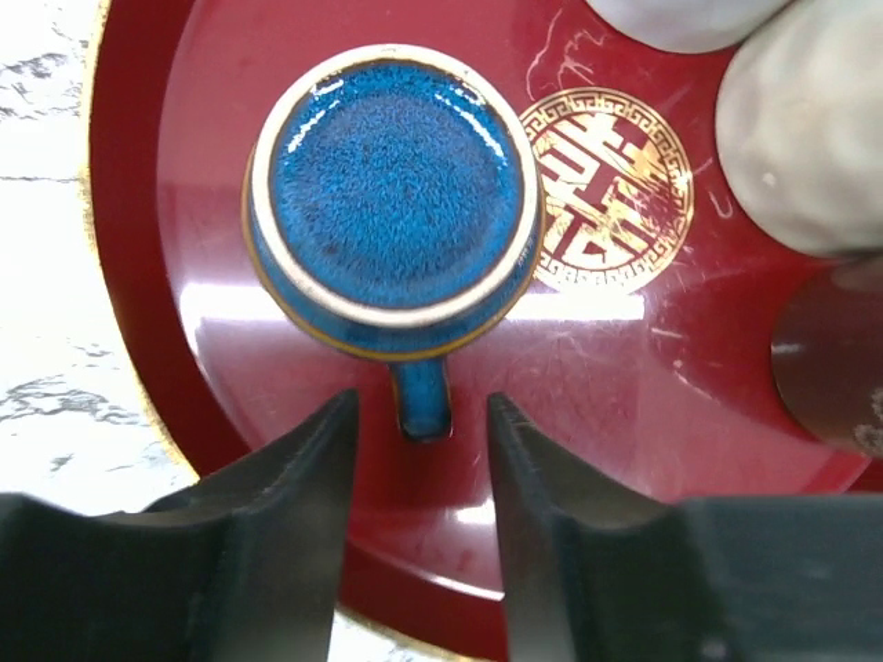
<question>Would a student be correct in claiming the camera is closer to the white mug at (798, 130) than to the dark blue mug at (393, 196)?
A) no B) yes</question>
<answer>A)</answer>
<question>If the lens is focused on the dark blue mug at (393, 196), should I tell the photographer to turn the focus nearer or farther to sharpen the white mug at (798, 130)?
A) nearer B) farther</question>
<answer>B)</answer>
<question>Rotate the picture 90 degrees clockwise. Does the dark blue mug at (393, 196) end up above or below the white mug at (798, 130)?
A) above B) below</question>
<answer>A)</answer>
<question>Leave the rightmost of the two items and take the other. Which one gets taken, the dark blue mug at (393, 196) or the white mug at (798, 130)?
A) the dark blue mug B) the white mug</question>
<answer>A)</answer>
<question>After a top-bottom mirror of this image, would the part of the red tray at (632, 350) sit in the left or right half?
A) right B) left</question>
<answer>A)</answer>
